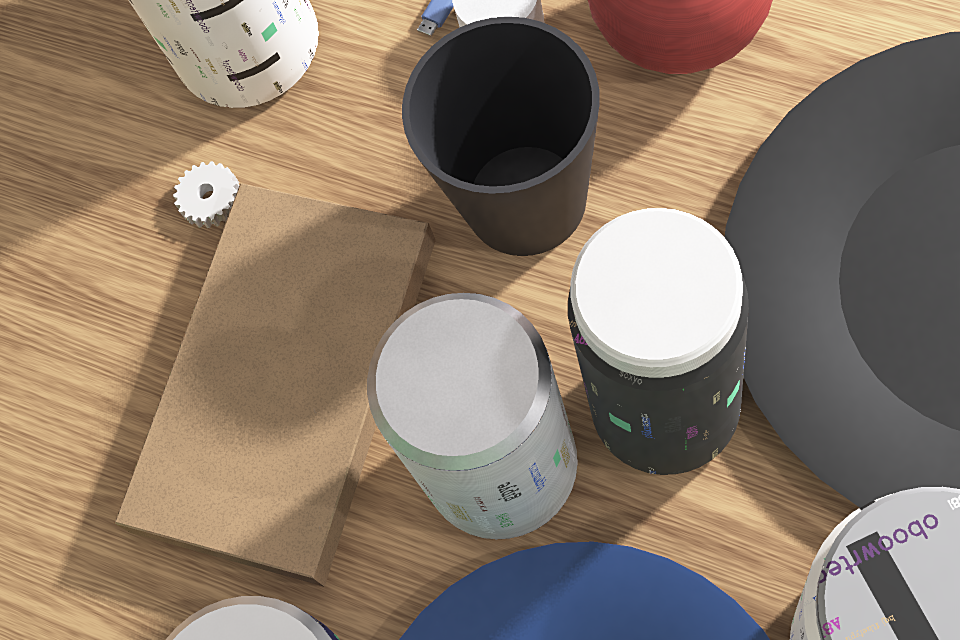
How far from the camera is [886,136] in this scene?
2.111ft

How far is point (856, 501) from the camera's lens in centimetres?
58.4

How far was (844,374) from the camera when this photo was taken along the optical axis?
0.61 meters

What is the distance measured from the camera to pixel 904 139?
0.64m

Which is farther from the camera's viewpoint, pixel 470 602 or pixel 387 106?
pixel 387 106

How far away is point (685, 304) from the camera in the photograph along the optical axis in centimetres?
48.9

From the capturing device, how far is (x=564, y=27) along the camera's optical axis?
0.70m

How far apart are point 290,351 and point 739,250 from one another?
0.654 ft

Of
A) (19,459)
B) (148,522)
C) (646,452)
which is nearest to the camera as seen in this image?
(646,452)

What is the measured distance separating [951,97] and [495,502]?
27.8 cm

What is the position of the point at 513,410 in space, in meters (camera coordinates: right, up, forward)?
(0.012, -0.031, 0.505)

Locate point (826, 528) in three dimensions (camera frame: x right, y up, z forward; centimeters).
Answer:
(14.2, -8.5, 59.6)

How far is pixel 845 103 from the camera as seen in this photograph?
0.65 m

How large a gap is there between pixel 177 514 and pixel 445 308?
0.17m

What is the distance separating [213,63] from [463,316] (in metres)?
0.21

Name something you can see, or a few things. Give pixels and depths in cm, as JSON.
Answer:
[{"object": "gear", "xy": [201, 185], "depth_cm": 68.6}, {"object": "plug", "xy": [435, 16], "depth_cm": 70.2}]

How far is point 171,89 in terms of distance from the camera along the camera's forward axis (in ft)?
2.35

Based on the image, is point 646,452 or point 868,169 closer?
point 646,452
